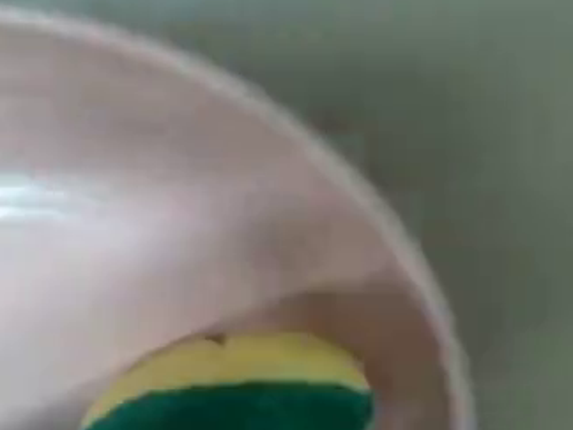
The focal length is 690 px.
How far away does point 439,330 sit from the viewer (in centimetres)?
14.0

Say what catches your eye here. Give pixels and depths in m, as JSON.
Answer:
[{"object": "sponge", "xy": [225, 427], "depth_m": 0.129}]

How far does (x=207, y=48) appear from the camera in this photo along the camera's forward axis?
14.8 centimetres

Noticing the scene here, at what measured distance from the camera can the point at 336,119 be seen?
15.4 cm

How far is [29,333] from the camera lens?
0.501 feet

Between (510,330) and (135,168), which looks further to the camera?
(510,330)

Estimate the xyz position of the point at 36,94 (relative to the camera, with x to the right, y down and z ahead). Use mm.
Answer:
(-48, -23, 134)

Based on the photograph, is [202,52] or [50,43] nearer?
[50,43]

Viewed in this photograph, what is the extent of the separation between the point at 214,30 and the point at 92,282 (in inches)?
2.38

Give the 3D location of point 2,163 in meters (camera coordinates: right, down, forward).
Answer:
(-0.059, -0.010, 0.143)

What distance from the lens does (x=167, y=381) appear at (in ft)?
0.44

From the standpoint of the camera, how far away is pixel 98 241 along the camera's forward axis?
5.90 inches

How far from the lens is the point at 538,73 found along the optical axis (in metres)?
0.16

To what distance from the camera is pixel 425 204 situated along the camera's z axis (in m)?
0.16

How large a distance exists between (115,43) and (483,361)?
4.54 inches

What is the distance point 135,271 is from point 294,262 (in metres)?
0.04

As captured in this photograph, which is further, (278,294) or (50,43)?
(278,294)
